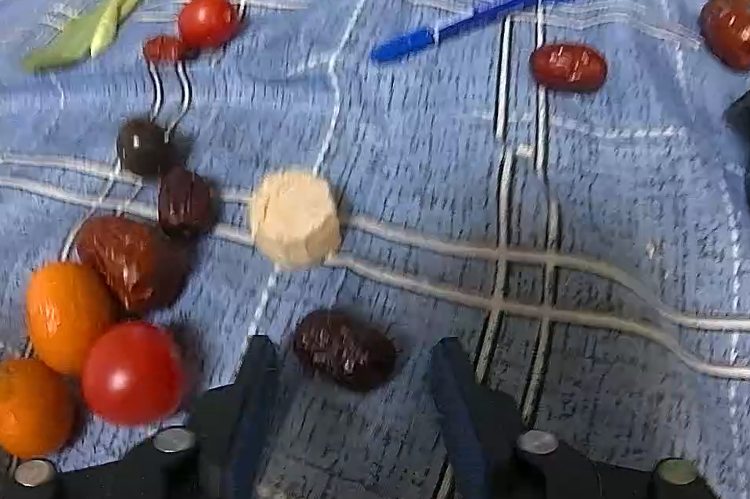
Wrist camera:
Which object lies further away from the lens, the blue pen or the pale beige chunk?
blue pen
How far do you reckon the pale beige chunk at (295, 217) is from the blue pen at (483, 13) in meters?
0.134
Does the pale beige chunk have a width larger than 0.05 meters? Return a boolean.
false
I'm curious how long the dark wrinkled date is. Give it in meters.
0.028
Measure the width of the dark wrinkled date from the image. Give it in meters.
0.019
